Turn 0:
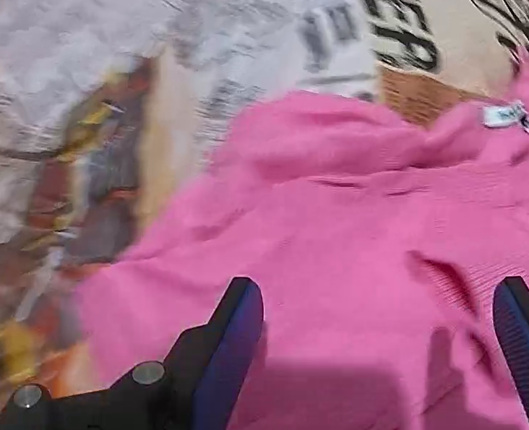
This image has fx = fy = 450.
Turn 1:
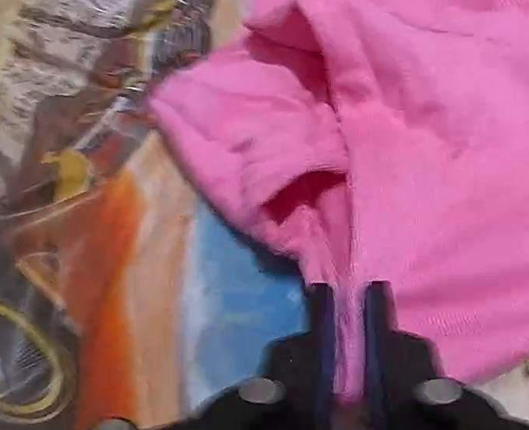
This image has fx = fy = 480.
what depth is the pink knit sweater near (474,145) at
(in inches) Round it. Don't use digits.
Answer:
seven inches
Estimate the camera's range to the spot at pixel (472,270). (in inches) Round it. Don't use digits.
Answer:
five inches
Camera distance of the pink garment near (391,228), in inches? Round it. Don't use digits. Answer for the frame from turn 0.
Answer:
seven inches
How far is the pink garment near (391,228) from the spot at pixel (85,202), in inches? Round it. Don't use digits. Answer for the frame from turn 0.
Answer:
nine inches
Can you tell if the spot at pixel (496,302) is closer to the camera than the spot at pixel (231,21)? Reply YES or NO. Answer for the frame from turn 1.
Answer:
YES
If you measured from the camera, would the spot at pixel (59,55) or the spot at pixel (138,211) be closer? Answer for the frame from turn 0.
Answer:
the spot at pixel (138,211)
